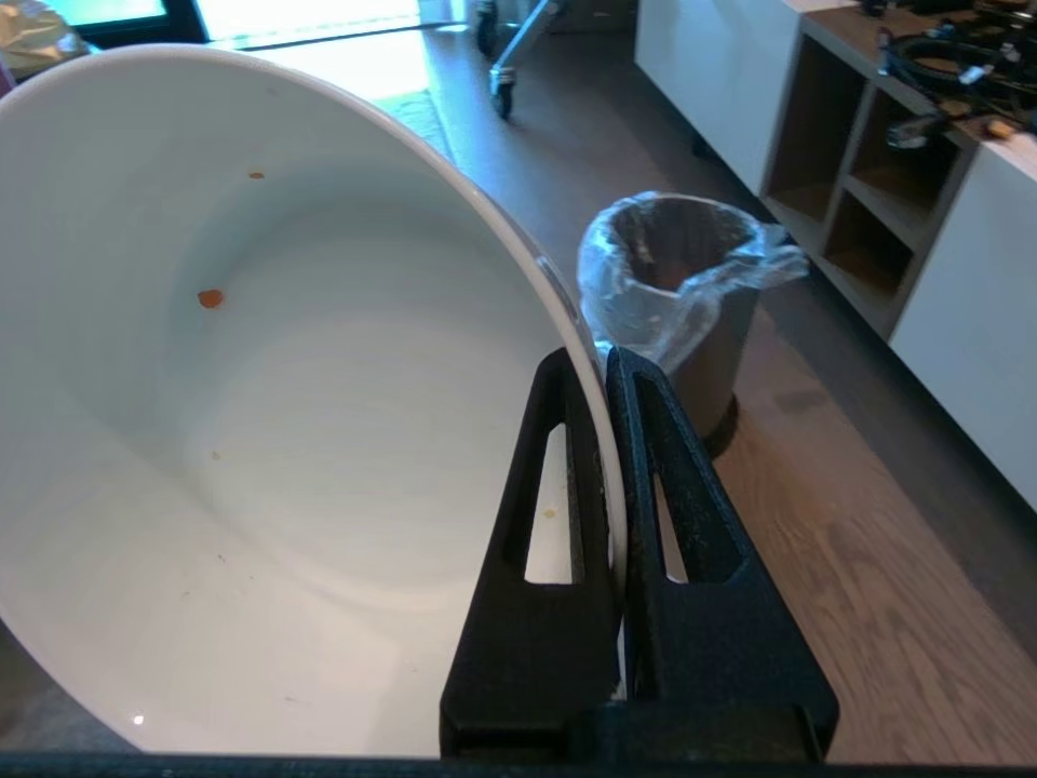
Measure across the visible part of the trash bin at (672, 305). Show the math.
True size ≈ 23.0 cm
Endpoints: (579, 262), (744, 338)
Size in the image = √((744 - 579)² + (338 - 262)²) = 182 px
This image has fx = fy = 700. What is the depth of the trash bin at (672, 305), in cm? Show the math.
Distance = focal length × true size / size in the image = 700 × 23.0 / 182 = 88.5 cm
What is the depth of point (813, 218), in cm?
122.1
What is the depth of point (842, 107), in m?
1.158
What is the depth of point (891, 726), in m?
0.759
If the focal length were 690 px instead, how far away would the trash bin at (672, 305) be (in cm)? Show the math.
Distance = focal length × true size / size in the image = 690 × 23.0 / 182 = 87.2 cm
